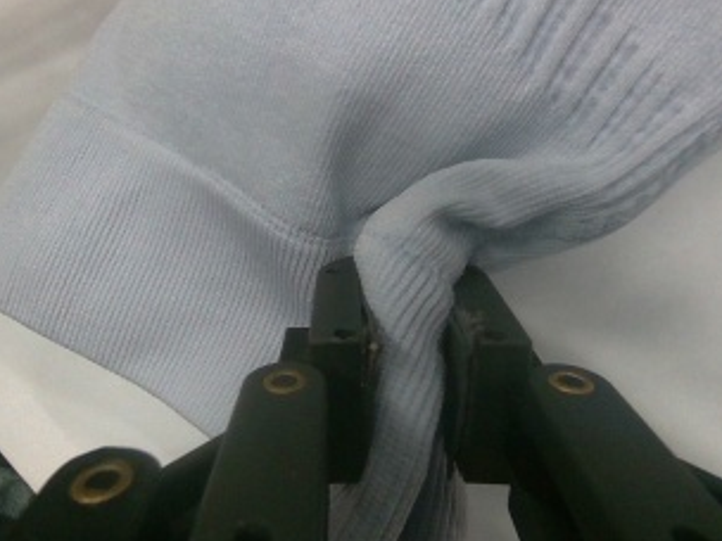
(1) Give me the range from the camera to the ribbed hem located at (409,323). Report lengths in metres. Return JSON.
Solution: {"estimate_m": 0.085}
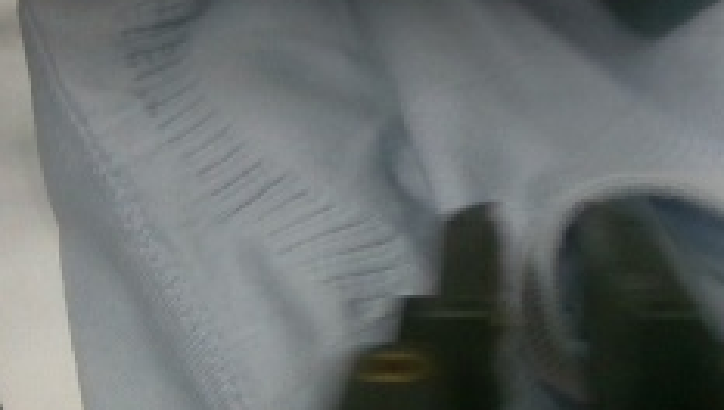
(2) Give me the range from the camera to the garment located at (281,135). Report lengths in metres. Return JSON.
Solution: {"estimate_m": 0.152}
